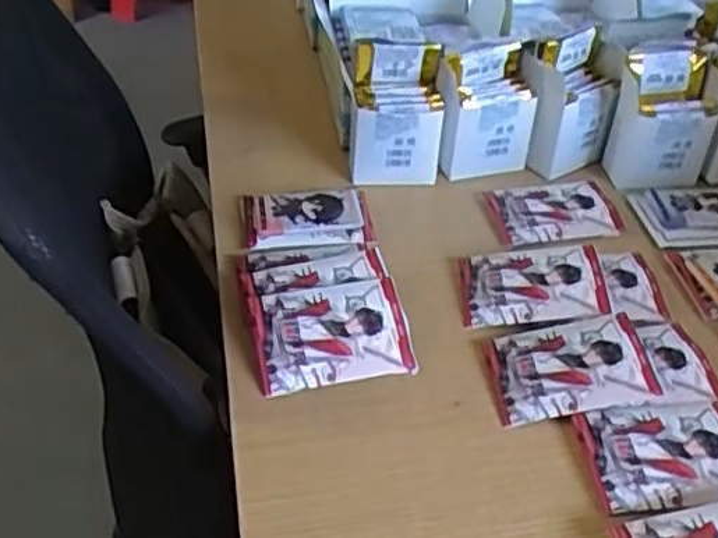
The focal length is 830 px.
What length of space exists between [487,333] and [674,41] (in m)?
0.36

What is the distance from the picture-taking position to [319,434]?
1.739 ft

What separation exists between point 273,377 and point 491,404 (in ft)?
0.47

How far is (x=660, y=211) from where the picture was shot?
71.4 centimetres

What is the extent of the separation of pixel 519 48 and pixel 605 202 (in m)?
0.16

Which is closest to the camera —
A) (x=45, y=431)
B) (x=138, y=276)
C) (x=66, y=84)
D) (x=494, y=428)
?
(x=494, y=428)

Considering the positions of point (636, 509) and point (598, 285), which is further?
point (598, 285)

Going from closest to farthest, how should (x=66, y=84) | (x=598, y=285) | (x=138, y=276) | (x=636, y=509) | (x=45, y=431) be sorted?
(x=636, y=509) < (x=598, y=285) < (x=66, y=84) < (x=138, y=276) < (x=45, y=431)

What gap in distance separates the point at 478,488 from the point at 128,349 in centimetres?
22.4

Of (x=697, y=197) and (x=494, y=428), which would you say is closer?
(x=494, y=428)

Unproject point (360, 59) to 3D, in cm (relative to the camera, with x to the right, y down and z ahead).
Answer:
(0.1, -18.5, 73.3)

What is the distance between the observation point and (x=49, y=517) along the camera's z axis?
1676mm

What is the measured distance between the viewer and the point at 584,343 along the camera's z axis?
567mm

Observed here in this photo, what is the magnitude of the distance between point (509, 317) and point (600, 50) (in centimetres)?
30.3

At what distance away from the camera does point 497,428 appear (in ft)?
1.75

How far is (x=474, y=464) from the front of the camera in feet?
1.68

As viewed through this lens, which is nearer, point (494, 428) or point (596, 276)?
point (494, 428)

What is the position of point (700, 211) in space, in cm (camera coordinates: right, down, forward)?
(29.1, -4.9, 70.9)

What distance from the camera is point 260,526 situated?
0.47 meters

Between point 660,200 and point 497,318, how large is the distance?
8.70 inches

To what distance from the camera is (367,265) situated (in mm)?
612

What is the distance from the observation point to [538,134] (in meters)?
0.75

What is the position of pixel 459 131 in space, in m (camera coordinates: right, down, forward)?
(0.087, -0.119, 0.723)
